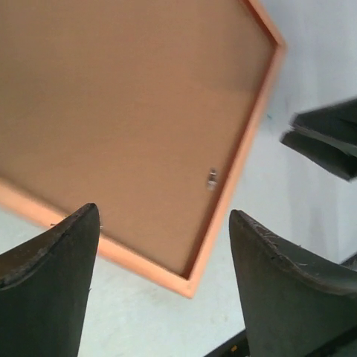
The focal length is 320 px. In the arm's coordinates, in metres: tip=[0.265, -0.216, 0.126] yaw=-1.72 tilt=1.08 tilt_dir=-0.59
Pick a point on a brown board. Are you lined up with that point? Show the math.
Brown board: pixel (72, 97)
Going straight down, the gripper lands at: (63, 208)
Gap right in the image ≈ 0.005 m
Gap up in the image ≈ 0.088 m
Image right, in the arm's axes = (cos(yaw), sin(yaw)) = (cos(-1.72), sin(-1.72)) = (-0.149, -0.989)
Image up, in the arm's axes = (-sin(yaw), cos(yaw)) = (0.989, -0.149)
Move = gap right × image right + gap up × image up = 0.005 × (-0.149, -0.989) + 0.088 × (0.989, -0.149) = (0.086, -0.018) m
New position = tip + move = (0.265, -0.216) + (0.086, -0.018) = (0.351, -0.234) m
Length of the move = √(0.086² + (-0.018)²) = 0.088 m
Lined up (within 0.02 m)? 0.088 ≥ 0.02, so no
